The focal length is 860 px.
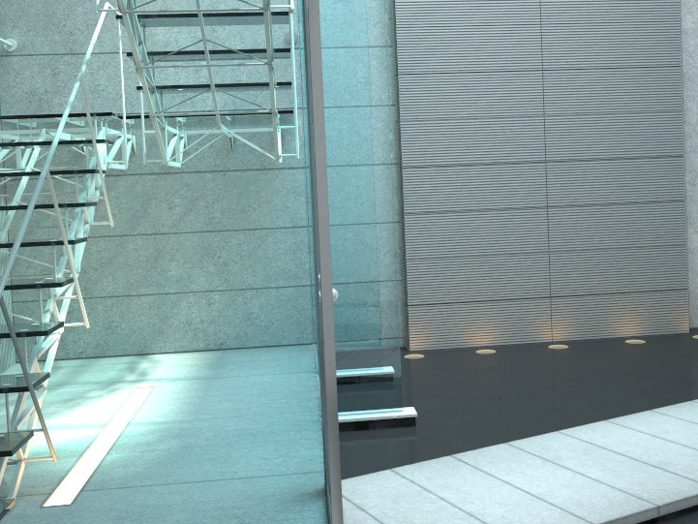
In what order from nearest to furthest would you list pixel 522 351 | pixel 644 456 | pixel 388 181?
1. pixel 644 456
2. pixel 388 181
3. pixel 522 351

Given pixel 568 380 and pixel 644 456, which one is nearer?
pixel 644 456

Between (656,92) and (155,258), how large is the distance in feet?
11.8

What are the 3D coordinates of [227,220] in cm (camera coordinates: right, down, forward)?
(-82, -28, 585)

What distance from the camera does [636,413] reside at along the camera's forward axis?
4063mm

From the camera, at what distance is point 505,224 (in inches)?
228

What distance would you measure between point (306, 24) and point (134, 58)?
5.40ft

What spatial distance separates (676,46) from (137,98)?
3.69 meters

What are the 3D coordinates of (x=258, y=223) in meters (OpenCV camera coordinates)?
(-0.61, -0.26, 5.86)

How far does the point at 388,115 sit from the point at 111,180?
8.26 ft

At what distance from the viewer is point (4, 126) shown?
5.07 m

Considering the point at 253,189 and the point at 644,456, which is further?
the point at 253,189

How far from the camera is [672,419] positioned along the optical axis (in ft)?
12.2

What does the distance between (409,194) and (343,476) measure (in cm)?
267

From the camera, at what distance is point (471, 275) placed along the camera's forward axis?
5806mm

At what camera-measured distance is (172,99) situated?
5.75 meters

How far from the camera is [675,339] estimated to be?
5.75 meters

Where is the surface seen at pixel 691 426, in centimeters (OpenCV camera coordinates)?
(145, 70, 360)

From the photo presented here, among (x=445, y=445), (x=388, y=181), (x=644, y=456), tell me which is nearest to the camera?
(x=644, y=456)

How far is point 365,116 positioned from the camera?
13.0 ft

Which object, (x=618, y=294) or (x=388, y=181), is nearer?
(x=388, y=181)

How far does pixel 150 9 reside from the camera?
5692 mm

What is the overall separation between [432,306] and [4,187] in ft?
9.61
